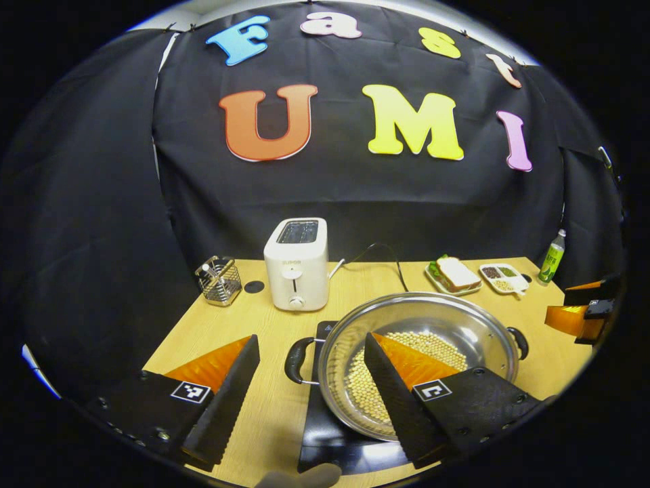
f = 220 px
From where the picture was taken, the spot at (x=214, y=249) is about 70 cm away.
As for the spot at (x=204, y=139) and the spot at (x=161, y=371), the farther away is the spot at (x=204, y=139).
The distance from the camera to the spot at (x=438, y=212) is 64 cm.
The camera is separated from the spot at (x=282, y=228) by 50 cm.
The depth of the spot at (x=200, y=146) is 53 cm.
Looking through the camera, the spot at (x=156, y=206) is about 53 cm away.
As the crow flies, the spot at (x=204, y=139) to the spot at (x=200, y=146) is 3 cm.
